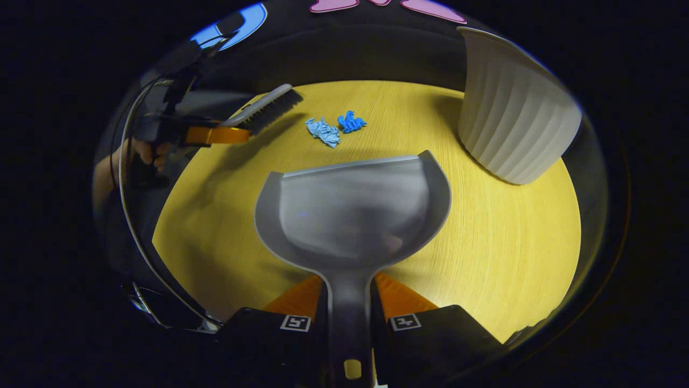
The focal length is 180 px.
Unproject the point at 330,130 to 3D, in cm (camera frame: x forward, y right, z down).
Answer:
(28.1, -2.6, -13.6)

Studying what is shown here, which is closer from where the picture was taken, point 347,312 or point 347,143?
point 347,312

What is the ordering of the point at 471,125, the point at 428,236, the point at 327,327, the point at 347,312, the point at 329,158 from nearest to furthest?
the point at 327,327 < the point at 347,312 < the point at 428,236 < the point at 471,125 < the point at 329,158

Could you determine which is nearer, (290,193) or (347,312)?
(347,312)

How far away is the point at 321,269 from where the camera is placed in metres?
0.132

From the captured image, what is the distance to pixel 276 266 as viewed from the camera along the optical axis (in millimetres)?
193

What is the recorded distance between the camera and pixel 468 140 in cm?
19.9

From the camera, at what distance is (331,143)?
0.901ft

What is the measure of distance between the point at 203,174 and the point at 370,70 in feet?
1.879

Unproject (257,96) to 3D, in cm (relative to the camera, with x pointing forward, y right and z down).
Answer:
(54.3, -37.9, -49.2)

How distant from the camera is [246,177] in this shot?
288 mm

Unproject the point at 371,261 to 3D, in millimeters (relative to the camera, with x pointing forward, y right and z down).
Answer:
(153, 25, 68)

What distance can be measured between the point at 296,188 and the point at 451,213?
0.649ft

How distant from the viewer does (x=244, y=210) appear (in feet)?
0.813

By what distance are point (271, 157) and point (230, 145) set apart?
20.1 cm

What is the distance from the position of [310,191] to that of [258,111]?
0.174 metres

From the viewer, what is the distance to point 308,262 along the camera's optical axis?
5.84 inches

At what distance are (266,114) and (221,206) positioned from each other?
0.206 m

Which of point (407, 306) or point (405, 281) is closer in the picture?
point (407, 306)

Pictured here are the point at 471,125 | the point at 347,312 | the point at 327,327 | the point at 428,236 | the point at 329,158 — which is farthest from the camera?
the point at 329,158

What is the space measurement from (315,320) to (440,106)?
1.473ft

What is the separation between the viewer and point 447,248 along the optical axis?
16.3cm

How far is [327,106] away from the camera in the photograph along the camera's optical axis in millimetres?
357
